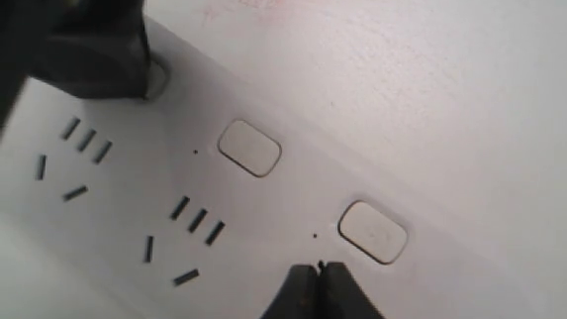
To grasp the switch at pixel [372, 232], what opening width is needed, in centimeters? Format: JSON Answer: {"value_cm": 1.3}
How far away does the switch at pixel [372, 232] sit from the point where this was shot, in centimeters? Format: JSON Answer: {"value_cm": 14.8}
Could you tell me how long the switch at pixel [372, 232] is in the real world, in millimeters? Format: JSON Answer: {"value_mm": 21}
